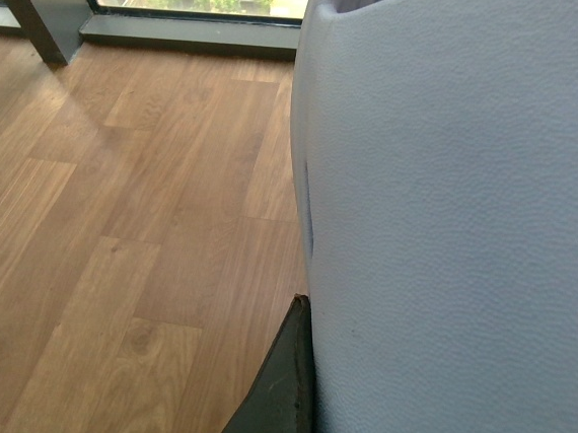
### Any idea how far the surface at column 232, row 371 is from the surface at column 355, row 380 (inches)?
About 19.7 in.

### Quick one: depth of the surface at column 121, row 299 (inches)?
About 23.8 in.

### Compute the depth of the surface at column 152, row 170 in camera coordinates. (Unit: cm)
About 75.1 cm.

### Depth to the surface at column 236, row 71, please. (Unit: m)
About 0.896 m.

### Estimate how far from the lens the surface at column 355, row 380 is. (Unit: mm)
About 70 mm.

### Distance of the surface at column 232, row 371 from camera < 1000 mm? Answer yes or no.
Yes.

